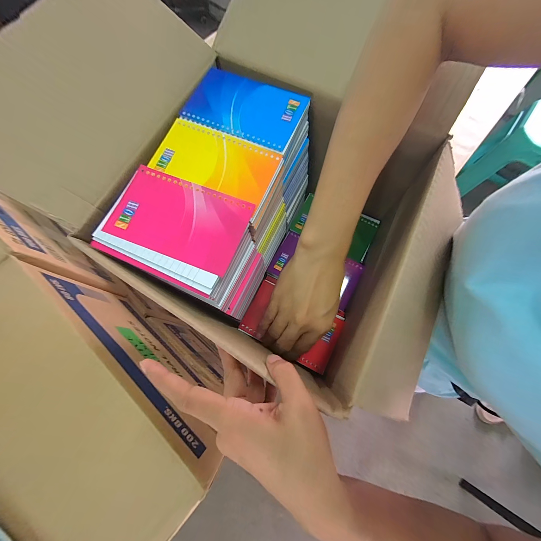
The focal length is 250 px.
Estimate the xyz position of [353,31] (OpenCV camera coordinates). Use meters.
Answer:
(0.120, -0.347, 0.357)

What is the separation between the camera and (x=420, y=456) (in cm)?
126.6

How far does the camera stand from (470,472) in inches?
47.26

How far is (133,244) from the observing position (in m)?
0.230

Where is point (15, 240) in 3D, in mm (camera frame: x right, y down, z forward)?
(-404, -47, 389)

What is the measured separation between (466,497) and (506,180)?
1.777 meters

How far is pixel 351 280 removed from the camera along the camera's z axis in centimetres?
37.1

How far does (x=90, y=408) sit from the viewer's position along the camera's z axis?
0.316 metres

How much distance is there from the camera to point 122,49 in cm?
27.9

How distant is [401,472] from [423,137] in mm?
1635

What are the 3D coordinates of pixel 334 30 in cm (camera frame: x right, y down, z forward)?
(9.4, -35.1, 36.0)

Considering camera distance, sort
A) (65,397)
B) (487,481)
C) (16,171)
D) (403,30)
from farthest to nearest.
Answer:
(487,481), (65,397), (16,171), (403,30)

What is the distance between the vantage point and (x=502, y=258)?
0.599 ft

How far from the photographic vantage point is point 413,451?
1.276 metres

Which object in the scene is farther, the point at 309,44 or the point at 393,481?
the point at 393,481

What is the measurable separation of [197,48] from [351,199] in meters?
0.271

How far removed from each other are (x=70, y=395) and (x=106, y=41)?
0.426 m

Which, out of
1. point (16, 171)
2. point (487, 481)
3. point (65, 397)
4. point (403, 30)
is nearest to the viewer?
point (403, 30)

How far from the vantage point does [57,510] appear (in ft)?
0.853

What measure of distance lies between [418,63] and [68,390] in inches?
20.20

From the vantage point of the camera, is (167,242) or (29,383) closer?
(167,242)

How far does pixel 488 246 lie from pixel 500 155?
1328mm

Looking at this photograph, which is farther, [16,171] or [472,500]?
[472,500]
